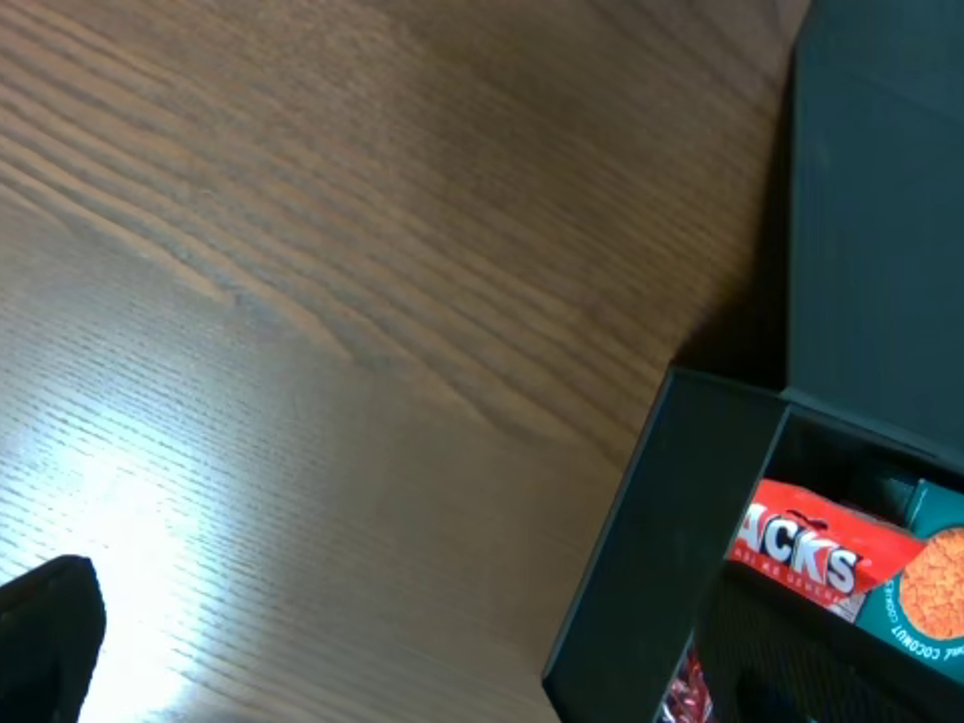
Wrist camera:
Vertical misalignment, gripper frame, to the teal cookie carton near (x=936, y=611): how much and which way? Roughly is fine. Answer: Just 17 centimeters down.
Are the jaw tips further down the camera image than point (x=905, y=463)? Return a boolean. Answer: True.
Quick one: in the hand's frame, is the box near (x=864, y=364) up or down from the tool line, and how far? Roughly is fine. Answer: Shift 4 centimeters down.
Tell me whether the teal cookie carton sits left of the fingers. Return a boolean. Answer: False
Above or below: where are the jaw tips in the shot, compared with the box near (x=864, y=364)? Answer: The jaw tips appear below the box near (x=864, y=364) in the shot.
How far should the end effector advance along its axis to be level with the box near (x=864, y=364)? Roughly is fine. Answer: 16 centimeters more.
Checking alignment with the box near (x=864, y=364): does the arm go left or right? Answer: Right, judging by the image.
